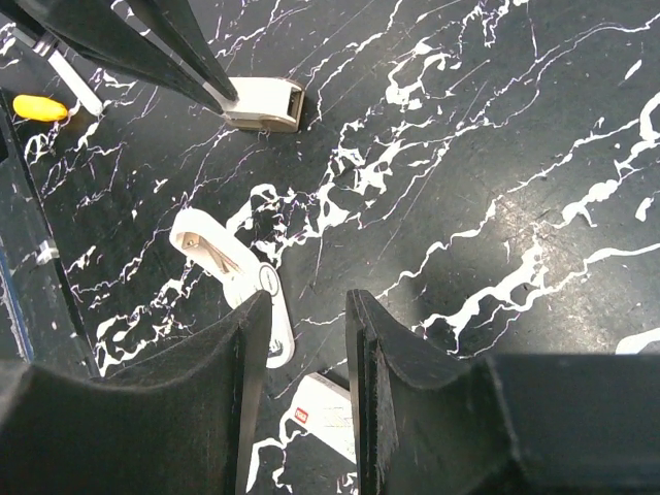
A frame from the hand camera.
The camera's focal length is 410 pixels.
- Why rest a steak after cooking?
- Resting lets the juices settle back into the meat so fewer run out when it is cut.
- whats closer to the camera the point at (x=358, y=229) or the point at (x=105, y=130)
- The point at (x=358, y=229).
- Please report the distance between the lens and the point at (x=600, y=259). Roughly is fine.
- 20 cm.
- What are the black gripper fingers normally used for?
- They are used for grasping and holding objects.
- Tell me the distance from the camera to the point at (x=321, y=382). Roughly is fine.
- 24 cm.
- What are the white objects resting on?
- A black surface with white marble-like veins.
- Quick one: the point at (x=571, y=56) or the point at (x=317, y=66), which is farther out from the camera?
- The point at (x=317, y=66).
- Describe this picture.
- Black gripper fingers are seen above a black, white-veined surface holding a white hinged tool, a small white box with a red mark and a small orange-yellow object, while another dark gripper touches a white and tan item at the top left.
